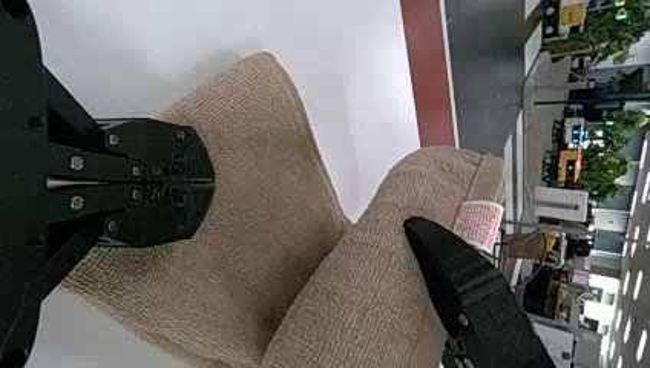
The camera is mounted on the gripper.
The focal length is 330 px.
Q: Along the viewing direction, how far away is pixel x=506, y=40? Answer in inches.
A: Roughly 180.5in.
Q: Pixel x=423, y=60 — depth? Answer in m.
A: Somewhere near 2.434m.
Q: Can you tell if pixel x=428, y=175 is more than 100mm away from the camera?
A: Yes.
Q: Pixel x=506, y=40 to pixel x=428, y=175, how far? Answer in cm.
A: 541.3cm
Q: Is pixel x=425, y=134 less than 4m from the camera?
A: Yes.
